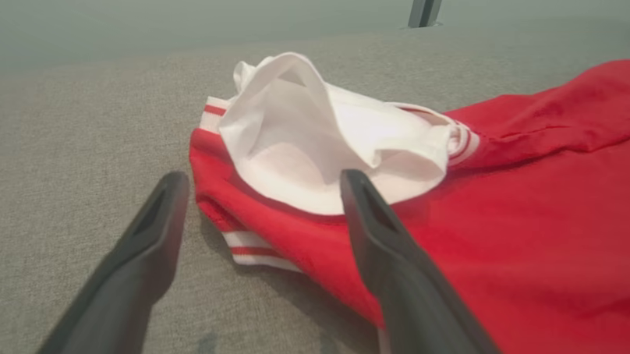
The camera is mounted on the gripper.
- Work out how much farther the surface at (x=363, y=51) lies from the camera than the surface at (x=348, y=322) does.
- ~0.199 meters
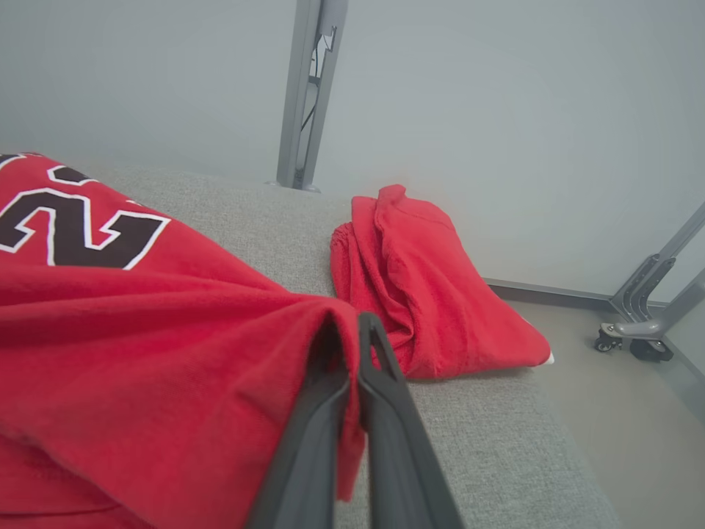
- Work out how much farther the surface at (x=634, y=139) lies from the camera than the surface at (x=532, y=385) does.
- ~0.488 meters
